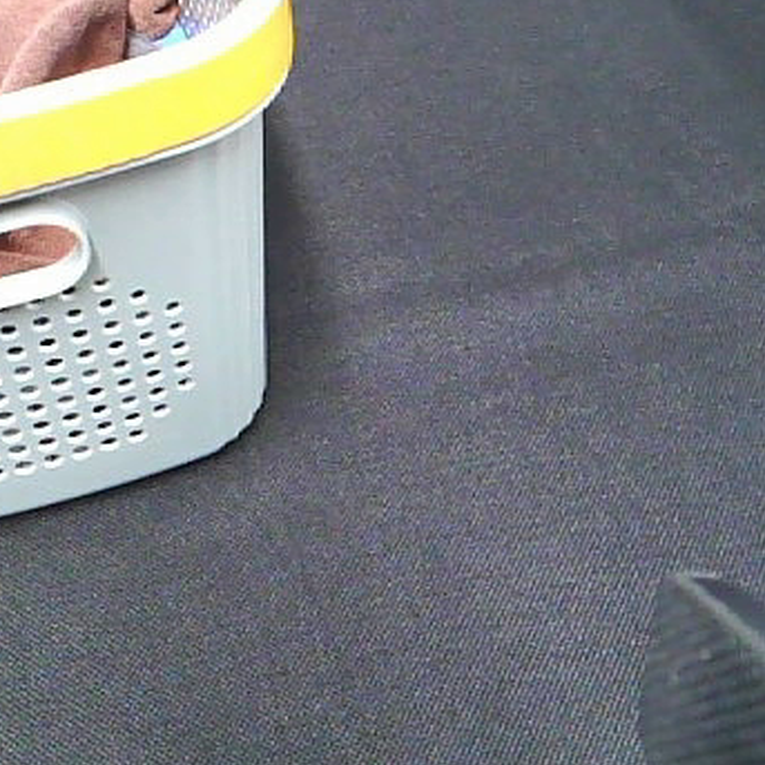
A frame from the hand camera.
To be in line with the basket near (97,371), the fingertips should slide 5.9 cm to the left.
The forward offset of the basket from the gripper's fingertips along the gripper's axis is 24.4 cm.
